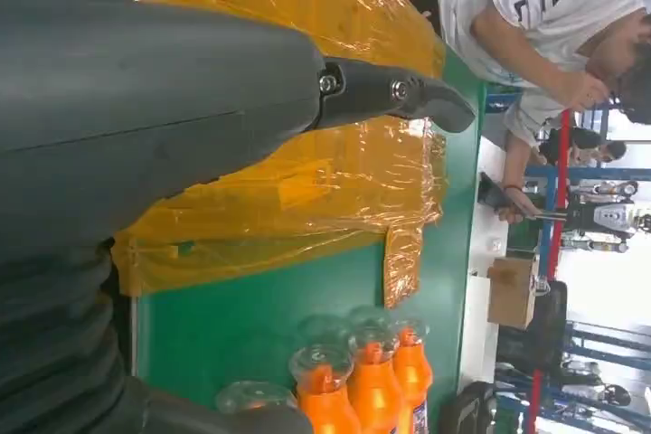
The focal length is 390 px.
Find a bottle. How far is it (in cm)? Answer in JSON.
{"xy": [319, 363], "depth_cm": 37.7}
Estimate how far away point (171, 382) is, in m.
0.265
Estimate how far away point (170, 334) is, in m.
0.262
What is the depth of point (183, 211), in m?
0.259
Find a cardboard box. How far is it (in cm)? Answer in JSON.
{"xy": [511, 300], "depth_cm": 118.9}
